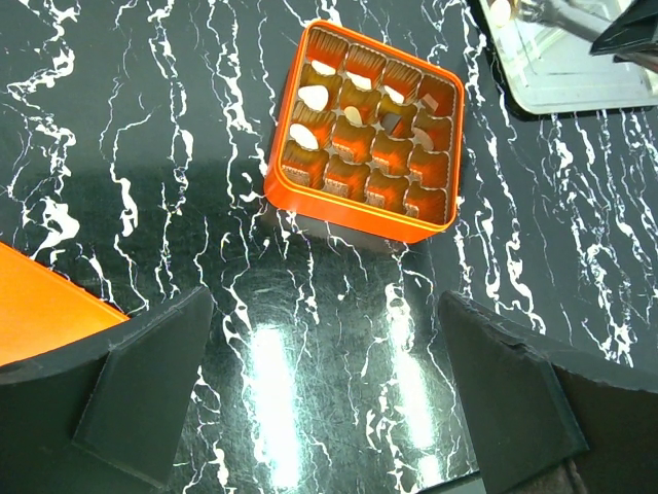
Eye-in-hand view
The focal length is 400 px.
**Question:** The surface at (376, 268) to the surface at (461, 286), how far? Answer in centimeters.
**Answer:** 10.5

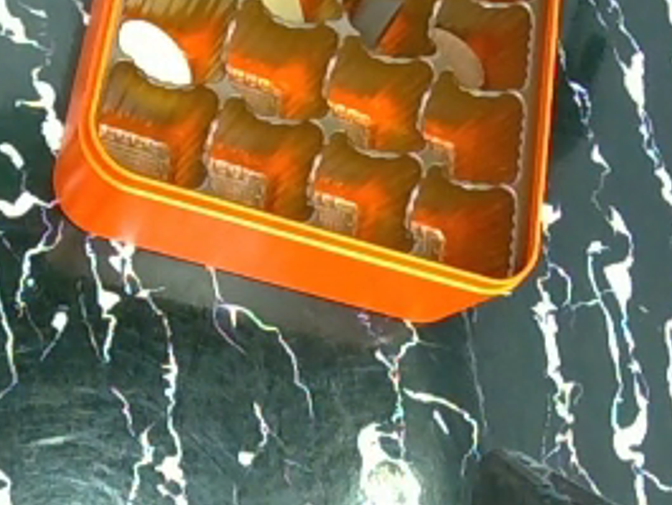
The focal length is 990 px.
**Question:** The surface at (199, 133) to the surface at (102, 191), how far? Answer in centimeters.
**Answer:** 5.8

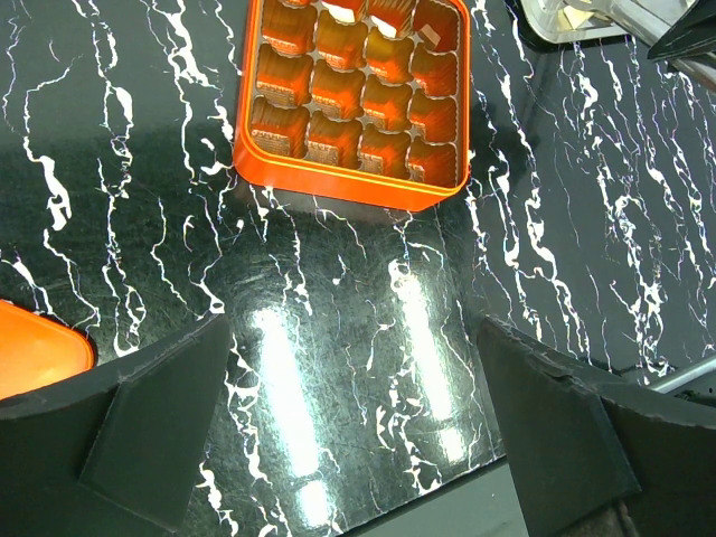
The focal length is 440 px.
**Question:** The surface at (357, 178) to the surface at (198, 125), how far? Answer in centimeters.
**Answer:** 13.3

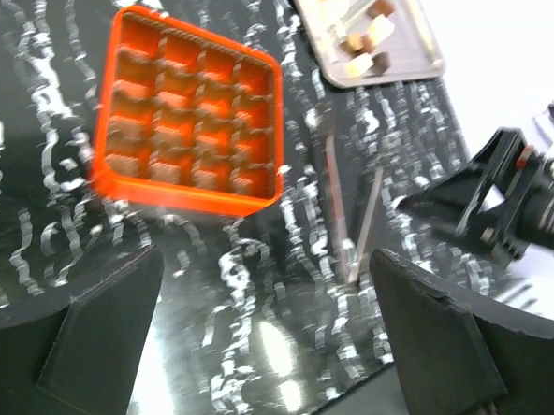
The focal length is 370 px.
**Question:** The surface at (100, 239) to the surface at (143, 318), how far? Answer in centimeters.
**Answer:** 24.6

